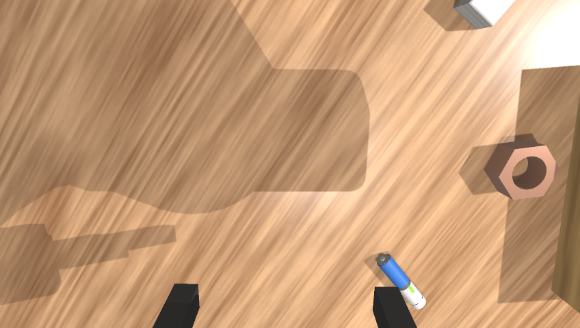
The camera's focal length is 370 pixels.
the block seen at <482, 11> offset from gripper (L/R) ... Right 104 mm.
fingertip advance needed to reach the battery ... 90 mm.
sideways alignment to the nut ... Right 154 mm.
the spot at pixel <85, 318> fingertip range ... 190 mm.
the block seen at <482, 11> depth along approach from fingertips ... 87 mm.
